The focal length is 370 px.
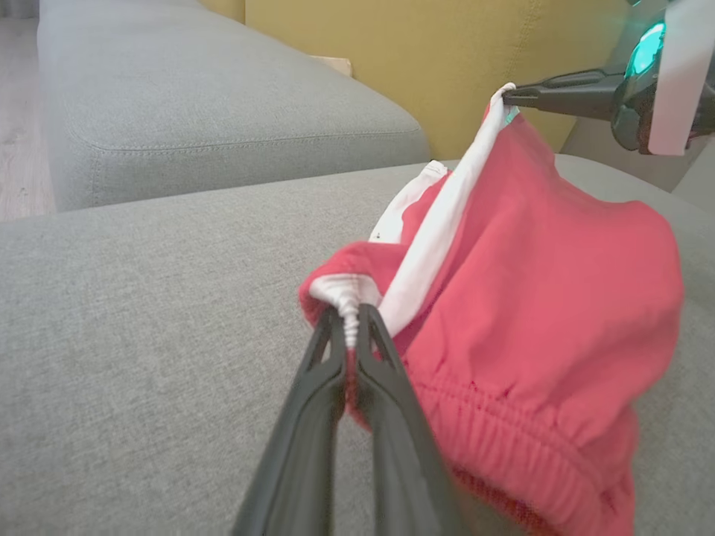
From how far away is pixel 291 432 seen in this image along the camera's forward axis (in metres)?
0.065

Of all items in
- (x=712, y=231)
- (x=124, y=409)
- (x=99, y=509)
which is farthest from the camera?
(x=712, y=231)

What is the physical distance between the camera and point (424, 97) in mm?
706

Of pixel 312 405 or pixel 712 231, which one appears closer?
pixel 312 405

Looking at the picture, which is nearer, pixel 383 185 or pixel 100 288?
pixel 100 288

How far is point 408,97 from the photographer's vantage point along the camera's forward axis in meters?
0.739

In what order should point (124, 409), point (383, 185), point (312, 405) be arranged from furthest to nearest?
1. point (383, 185)
2. point (124, 409)
3. point (312, 405)

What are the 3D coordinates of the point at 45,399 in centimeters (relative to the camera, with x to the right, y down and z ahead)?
(-11.3, 4.7, 12.3)

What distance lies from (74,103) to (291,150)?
280 millimetres

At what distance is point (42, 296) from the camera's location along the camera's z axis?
162 mm

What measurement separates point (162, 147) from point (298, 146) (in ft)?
0.557

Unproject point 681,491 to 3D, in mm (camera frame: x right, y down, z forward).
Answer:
(132, 91, 140)

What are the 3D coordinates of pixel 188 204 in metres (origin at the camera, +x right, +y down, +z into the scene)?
(-0.122, -0.046, 0.262)

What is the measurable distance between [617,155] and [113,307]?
89.3 centimetres

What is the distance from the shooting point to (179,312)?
0.165 m

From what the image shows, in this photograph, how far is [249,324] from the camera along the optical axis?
0.165 meters

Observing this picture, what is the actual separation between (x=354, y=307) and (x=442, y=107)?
26.51 inches

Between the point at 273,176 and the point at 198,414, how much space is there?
1.325 feet

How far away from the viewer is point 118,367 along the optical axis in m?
0.138

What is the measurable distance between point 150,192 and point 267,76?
0.954 ft

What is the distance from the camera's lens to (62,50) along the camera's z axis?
60.9cm

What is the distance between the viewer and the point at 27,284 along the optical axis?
0.167 metres
